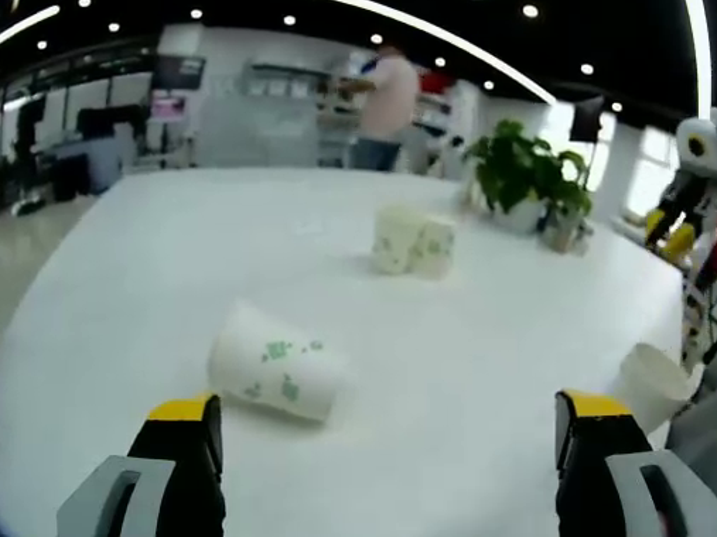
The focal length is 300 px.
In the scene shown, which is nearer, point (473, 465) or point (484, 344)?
point (473, 465)

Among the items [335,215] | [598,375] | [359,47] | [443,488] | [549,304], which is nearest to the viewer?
[443,488]

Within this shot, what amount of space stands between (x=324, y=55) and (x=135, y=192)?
496.8cm

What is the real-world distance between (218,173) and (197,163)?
12.5 cm

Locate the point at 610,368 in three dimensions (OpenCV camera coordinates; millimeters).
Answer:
(326, 133, 275)

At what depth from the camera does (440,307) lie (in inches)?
14.41

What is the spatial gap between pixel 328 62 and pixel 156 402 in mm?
5495

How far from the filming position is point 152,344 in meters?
0.228

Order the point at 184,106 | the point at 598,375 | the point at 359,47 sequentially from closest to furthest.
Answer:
1. the point at 598,375
2. the point at 184,106
3. the point at 359,47

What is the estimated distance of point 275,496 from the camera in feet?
0.462

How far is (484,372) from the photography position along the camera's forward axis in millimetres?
266

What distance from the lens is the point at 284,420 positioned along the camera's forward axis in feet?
0.644

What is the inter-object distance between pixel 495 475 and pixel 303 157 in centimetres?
110.6

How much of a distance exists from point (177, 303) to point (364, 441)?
9.53 inches

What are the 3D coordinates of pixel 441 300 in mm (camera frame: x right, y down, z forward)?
(108, 42, 380)

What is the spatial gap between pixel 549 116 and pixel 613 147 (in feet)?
4.834

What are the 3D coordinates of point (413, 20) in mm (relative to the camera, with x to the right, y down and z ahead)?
(621, -3134, 2791)

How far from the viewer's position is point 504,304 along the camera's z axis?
1.282 feet

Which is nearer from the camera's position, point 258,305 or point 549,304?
point 258,305

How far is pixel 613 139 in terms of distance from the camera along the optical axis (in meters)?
3.487

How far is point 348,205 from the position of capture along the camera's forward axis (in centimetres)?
69.7

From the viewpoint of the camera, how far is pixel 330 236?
515 mm

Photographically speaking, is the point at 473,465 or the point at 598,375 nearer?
the point at 473,465
